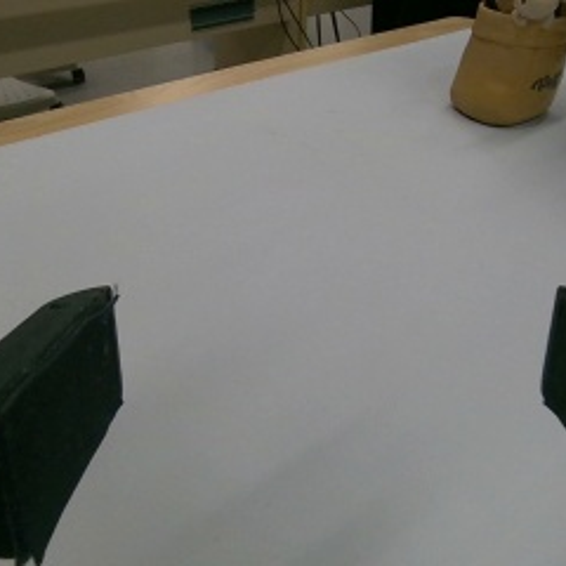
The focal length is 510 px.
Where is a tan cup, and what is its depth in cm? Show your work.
Pixel: (512, 64)
Edge pixels: (468, 43), (562, 74)
Size in the image = √((562 - 468)² + (74 - 43)²) = 99 px
True size ≈ 7.4 cm
Distance = focal length · true size / size in the image = 510 · 7.4 / 99 = 38.1 cm
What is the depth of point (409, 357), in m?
0.228
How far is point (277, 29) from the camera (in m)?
1.673
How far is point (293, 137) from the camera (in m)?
0.386
